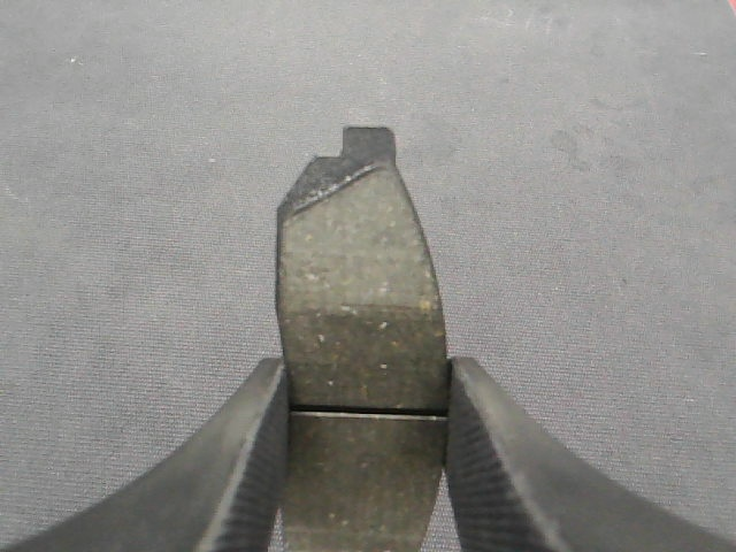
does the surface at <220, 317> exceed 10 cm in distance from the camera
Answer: yep
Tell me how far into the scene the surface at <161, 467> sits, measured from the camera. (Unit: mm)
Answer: 79 mm
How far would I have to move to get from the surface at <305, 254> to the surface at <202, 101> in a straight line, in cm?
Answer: 40.8 cm
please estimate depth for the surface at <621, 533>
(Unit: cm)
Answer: 6.7 cm
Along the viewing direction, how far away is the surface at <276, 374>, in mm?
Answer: 109 mm
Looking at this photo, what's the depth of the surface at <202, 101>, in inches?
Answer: 18.8 in
